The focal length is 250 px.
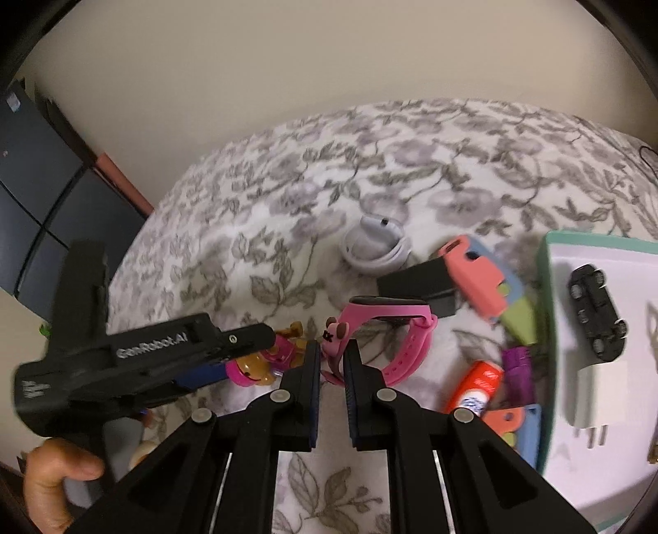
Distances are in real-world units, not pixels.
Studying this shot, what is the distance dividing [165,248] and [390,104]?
19.99 inches

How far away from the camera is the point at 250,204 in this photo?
35.3cm

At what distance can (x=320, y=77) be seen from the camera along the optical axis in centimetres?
38.2

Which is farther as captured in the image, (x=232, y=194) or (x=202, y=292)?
(x=232, y=194)

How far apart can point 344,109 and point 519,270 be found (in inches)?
17.50

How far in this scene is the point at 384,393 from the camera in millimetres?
77

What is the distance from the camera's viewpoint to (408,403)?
0.072 metres

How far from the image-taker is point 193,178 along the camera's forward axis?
0.572m

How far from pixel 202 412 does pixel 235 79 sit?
67.9 cm

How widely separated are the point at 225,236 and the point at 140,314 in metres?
0.220

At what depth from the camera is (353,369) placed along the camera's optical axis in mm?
93

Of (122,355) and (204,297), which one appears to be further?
(204,297)

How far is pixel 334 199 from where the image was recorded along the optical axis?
283 mm

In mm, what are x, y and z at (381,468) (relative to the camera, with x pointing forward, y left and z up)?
(134, -36, -126)

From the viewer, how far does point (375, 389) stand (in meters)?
0.083

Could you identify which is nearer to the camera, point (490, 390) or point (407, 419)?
point (407, 419)

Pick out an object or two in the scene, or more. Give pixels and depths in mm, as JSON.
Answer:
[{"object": "orange tube", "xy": [477, 386], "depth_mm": 122}]

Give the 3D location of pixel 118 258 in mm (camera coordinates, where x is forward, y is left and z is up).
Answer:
(1103, 1236, 143)
